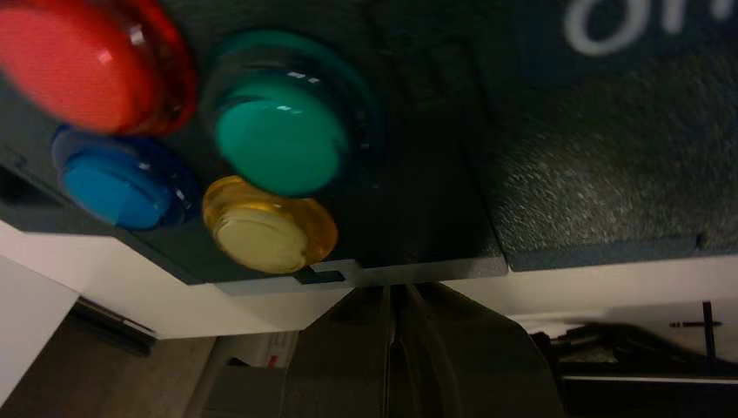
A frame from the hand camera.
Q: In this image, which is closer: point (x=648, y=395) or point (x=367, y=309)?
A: point (x=367, y=309)
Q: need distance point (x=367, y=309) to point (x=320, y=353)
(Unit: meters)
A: 0.024 m
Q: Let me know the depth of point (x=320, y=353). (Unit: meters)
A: 0.075 m
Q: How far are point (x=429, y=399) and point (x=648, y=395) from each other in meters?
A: 0.314 m
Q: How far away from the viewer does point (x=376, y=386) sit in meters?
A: 0.068 m
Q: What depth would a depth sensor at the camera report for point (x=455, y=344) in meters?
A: 0.078 m
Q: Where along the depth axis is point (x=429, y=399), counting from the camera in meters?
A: 0.102 m
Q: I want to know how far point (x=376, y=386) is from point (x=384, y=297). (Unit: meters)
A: 0.038 m
